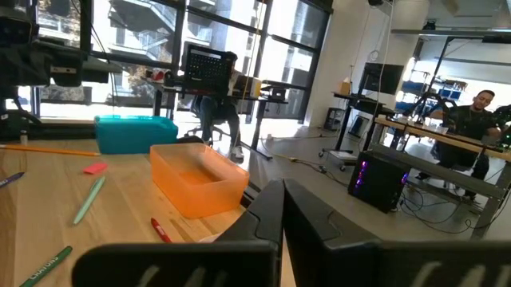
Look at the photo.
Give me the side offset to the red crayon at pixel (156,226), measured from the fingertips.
I'd say 6.5 inches left.
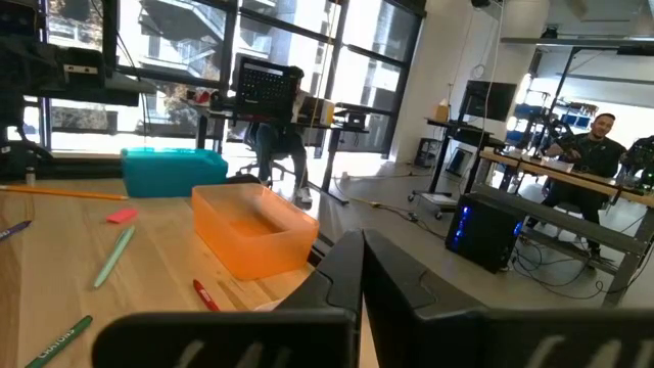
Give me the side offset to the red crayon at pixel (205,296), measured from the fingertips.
I'd say 6.1 inches left.
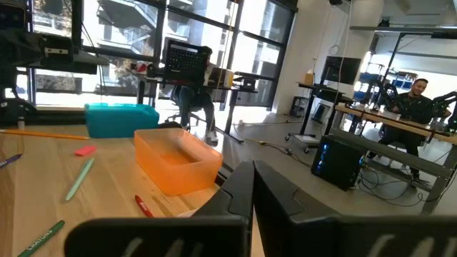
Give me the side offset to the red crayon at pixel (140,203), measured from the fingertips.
I'd say 6.5 inches left.
